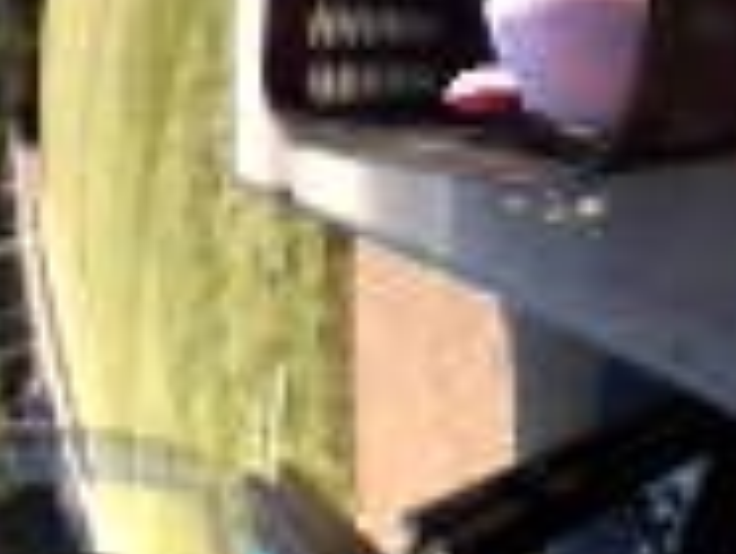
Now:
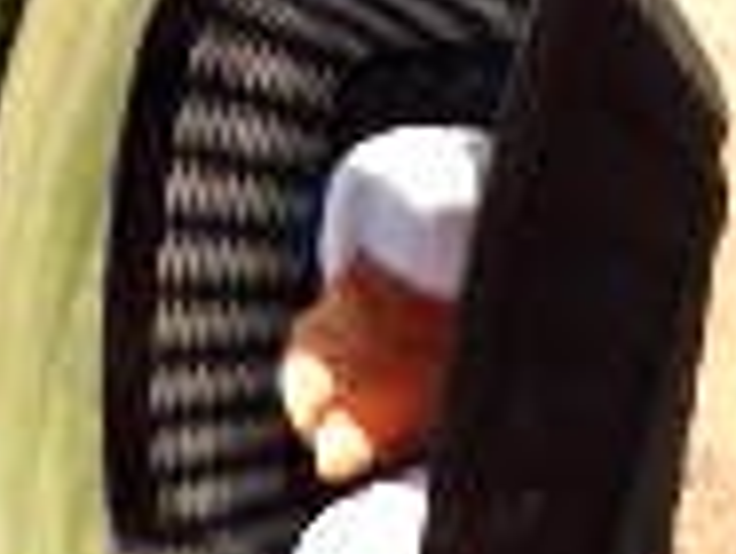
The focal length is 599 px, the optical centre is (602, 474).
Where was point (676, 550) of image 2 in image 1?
out of view
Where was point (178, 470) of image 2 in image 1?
[335, 49]
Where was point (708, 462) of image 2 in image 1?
out of view
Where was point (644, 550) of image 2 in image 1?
out of view
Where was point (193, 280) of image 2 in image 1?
out of view
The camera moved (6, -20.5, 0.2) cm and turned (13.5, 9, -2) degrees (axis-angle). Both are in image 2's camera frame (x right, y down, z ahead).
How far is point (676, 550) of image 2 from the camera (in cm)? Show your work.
Match in image 1: out of view, so can't triangulate
Estimated depth ≈ 27.2 cm
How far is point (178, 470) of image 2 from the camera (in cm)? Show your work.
Match in image 1: (335, 49)
Lens distortion: too large to triangulate
Estimated depth ≈ 34.5 cm
